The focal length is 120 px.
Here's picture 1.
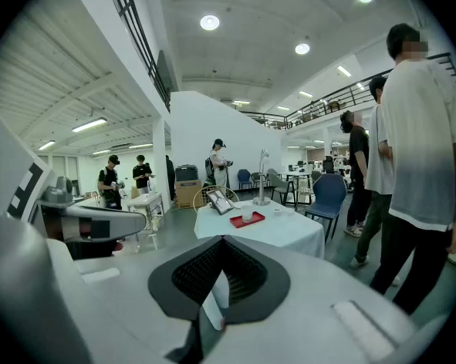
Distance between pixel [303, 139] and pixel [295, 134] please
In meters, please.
Approximately 0.44 meters

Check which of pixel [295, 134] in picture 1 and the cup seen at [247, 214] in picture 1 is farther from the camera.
Pixel [295, 134] in picture 1

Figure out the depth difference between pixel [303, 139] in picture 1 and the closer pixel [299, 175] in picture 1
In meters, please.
Approximately 2.46 meters

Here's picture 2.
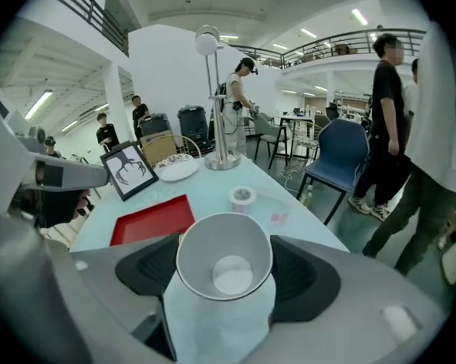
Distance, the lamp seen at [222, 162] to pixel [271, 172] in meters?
Approximately 1.45 meters

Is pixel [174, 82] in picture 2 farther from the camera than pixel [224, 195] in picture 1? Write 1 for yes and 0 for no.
1

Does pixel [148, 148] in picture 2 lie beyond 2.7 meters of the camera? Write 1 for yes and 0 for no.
0

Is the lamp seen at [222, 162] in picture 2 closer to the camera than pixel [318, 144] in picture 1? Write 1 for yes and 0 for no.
1

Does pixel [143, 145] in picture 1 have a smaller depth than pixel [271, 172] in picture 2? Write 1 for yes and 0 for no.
0

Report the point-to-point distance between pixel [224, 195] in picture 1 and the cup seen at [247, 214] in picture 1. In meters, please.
Approximately 0.33 meters

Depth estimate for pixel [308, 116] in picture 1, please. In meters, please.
Approximately 4.02 meters

